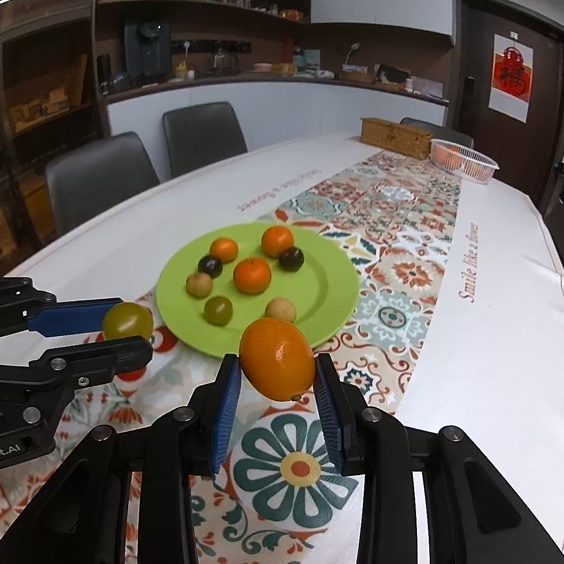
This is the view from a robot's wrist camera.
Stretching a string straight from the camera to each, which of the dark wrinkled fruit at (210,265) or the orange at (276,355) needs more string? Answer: The dark wrinkled fruit.
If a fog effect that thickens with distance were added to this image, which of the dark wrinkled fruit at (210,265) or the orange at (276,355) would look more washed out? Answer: The dark wrinkled fruit.
